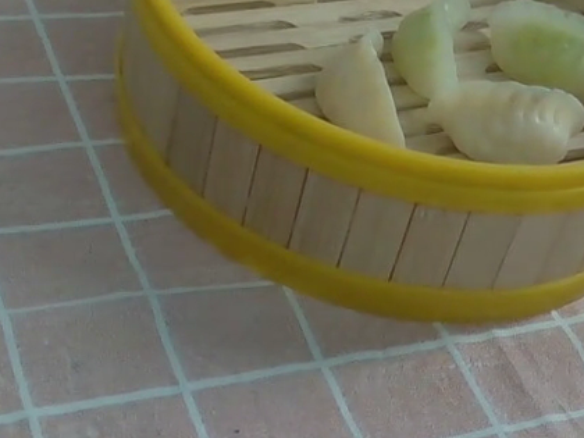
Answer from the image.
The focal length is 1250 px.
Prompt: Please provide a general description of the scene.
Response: A round steamer basket containing several dumplings, some pale and some greenish, rests on a flat surface. The basket is only partly in view, towards the upper right of the image. The remainder of the image shows the surface beneath it.

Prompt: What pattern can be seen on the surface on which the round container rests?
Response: The surface is pinkish-brown with a grid of pale lines forming squares.

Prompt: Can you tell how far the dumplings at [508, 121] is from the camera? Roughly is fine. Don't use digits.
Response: Forty-four centimetres.

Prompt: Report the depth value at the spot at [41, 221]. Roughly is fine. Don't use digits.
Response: Forty-four centimetres.

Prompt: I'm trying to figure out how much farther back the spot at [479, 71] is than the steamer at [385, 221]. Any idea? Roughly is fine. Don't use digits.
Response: Ten centimetres.

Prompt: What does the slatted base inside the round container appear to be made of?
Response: Bamboo or wood.

